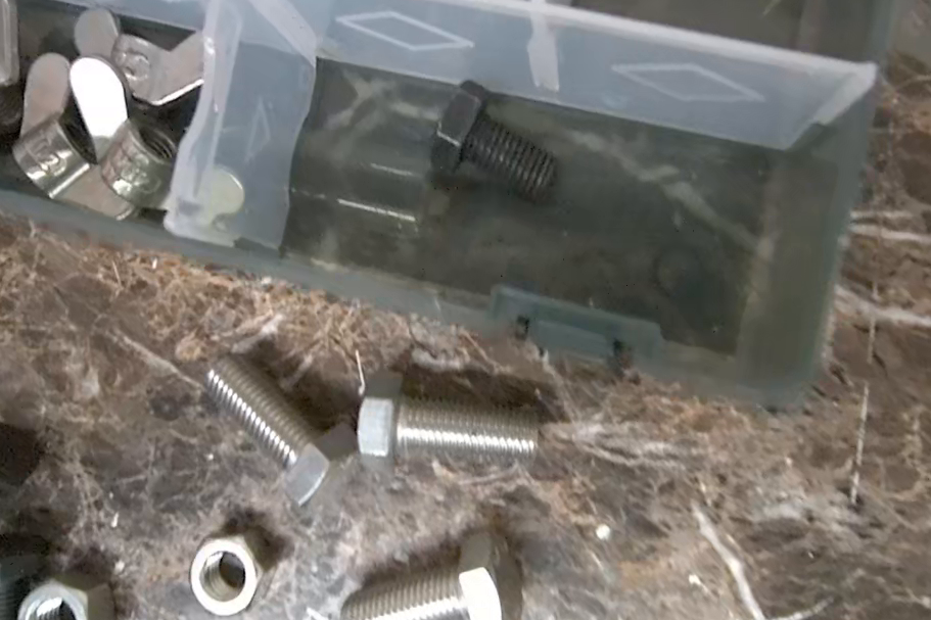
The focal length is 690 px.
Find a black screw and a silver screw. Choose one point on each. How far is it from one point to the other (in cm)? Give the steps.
Black screw: at (469, 136), depth: about 18.8 cm
Silver screw: at (401, 425), depth: about 19.0 cm
Gap in the image plane: about 7.6 cm
Depth gap = 19.0 - 18.8 = 0.2 cm
Distance = sqrt(gap in the image plane^2 + depth gap^2) = sqrt(7.6^2 + 0.2^2) = 7.6 cm
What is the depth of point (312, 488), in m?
0.188
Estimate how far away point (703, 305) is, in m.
0.200
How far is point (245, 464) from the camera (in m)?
0.216
